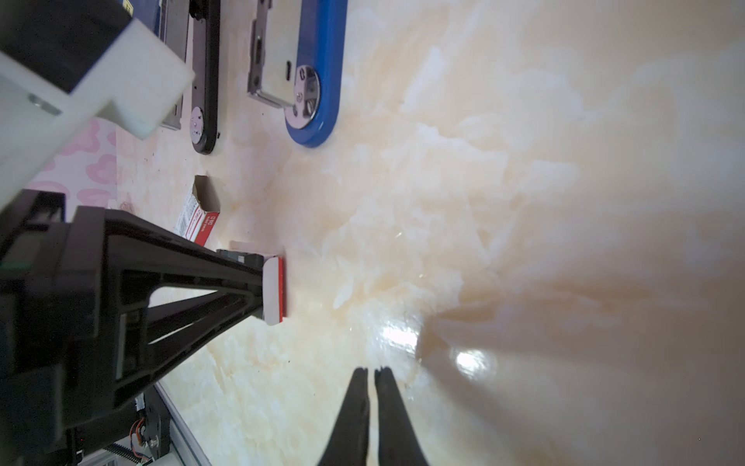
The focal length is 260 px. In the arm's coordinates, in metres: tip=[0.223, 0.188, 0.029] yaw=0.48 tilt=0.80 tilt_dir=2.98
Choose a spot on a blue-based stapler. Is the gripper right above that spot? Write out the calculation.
Blue-based stapler: pixel (298, 28)
Spot straight below the gripper: (401, 358)
Offset right in the image ≈ -0.041 m
Offset up in the image ≈ 0.138 m
Image right, in the arm's axes = (cos(yaw), sin(yaw)) = (cos(0.48), sin(0.48)) = (0.887, 0.462)
Image up, in the arm's axes = (-sin(yaw), cos(yaw)) = (-0.462, 0.887)
Move = offset right × image right + offset up × image up = -0.041 × (0.887, 0.462) + 0.138 × (-0.462, 0.887) = (-0.100, 0.103) m
Target = tip + move = (0.223, 0.188) + (-0.100, 0.103) = (0.123, 0.291) m
Distance to move = √((-0.100)² + 0.103²) = 0.144 m
Lined up (within 0.02 m)? 0.144 ≥ 0.02, so no
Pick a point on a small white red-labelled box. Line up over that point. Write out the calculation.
Small white red-labelled box: pixel (200, 211)
Spot straight below the gripper: (401, 358)
Offset right in the image ≈ -0.188 m
Offset up in the image ≈ 0.066 m
Image right, in the arm's axes = (cos(yaw), sin(yaw)) = (cos(0.48), sin(0.48)) = (0.887, 0.462)
Image up, in the arm's axes = (-sin(yaw), cos(yaw)) = (-0.462, 0.887)
Move = offset right × image right + offset up × image up = -0.188 × (0.887, 0.462) + 0.066 × (-0.462, 0.887) = (-0.197, -0.028) m
Target = tip + move = (0.223, 0.188) + (-0.197, -0.028) = (0.026, 0.160) m
Distance to move = √((-0.197)² + (-0.028)²) = 0.199 m
Lined up before the move (within 0.02 m)? 0.199 ≥ 0.02, so no
